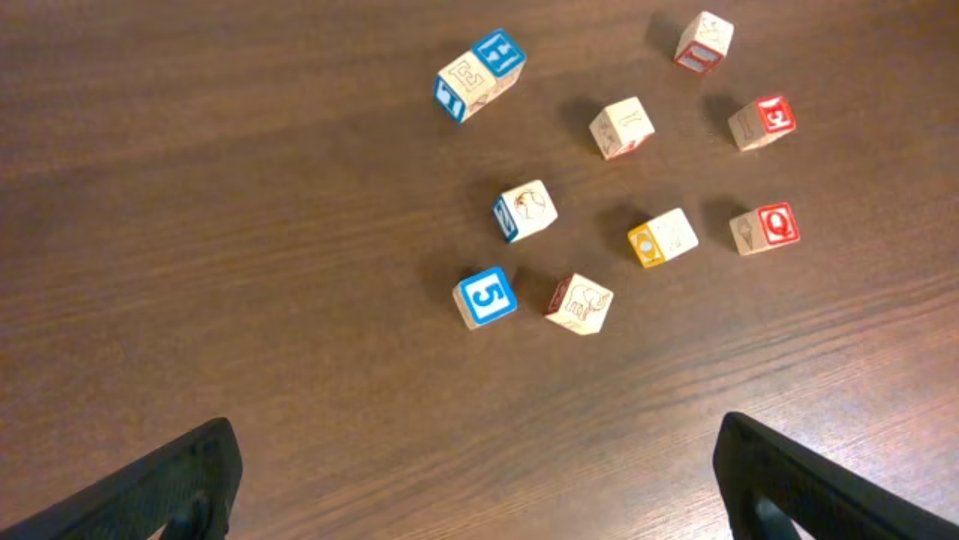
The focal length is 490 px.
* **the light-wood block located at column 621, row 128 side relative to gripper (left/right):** right
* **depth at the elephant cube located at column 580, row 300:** 32.1 cm
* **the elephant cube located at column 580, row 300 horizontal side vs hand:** right
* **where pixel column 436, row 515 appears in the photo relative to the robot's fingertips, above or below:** below
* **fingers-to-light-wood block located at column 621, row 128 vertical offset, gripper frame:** up: 0.9 cm
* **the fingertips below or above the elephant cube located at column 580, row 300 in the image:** below
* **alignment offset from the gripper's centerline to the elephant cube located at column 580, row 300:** right: 6.5 cm, down: 8.7 cm
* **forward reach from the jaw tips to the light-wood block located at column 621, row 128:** 29.5 cm
